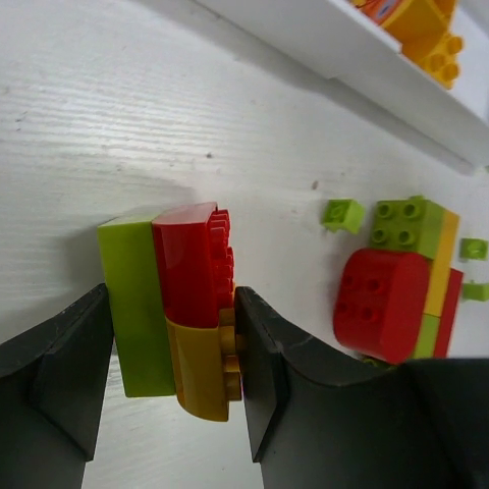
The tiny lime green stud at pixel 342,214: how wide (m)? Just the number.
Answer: 0.022
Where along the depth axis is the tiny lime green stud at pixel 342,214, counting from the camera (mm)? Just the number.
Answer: 217
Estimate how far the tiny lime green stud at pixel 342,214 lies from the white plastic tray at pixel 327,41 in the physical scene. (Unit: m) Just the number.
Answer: 0.087
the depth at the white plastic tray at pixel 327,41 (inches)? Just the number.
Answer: 7.1
